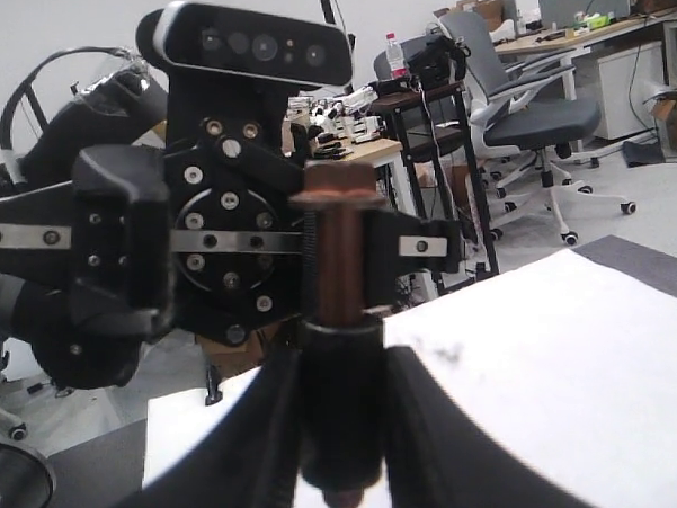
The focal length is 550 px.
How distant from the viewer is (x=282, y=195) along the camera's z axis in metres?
0.191

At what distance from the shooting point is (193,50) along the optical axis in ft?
0.601

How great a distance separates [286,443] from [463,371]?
51.8 centimetres

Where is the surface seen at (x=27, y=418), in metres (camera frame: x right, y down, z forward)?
(-1.241, 0.655, 2.249)

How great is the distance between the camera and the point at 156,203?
0.345ft

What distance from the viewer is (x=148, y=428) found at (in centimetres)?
65.8

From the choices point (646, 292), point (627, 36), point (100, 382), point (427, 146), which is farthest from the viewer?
point (627, 36)

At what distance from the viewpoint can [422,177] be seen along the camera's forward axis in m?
2.454

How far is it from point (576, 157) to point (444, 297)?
269.6 centimetres

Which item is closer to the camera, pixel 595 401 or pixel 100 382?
pixel 100 382

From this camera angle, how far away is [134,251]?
10.4 centimetres

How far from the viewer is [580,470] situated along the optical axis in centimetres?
43.0

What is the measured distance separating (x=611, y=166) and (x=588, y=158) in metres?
0.137

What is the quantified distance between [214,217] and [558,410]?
0.417 meters

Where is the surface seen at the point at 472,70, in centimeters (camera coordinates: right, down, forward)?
(55.2, -75.7, 225.0)

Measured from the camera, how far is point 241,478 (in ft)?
0.234

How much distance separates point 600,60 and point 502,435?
10.178ft

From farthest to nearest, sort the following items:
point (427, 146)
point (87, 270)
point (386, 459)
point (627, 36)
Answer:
point (627, 36) > point (427, 146) > point (87, 270) > point (386, 459)

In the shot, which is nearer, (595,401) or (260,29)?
(260,29)

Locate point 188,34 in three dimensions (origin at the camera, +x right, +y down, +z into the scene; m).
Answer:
(-0.050, -0.073, 0.183)

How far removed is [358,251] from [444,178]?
2.317 metres

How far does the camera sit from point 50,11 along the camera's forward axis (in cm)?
336.4

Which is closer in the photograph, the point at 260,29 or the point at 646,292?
the point at 260,29
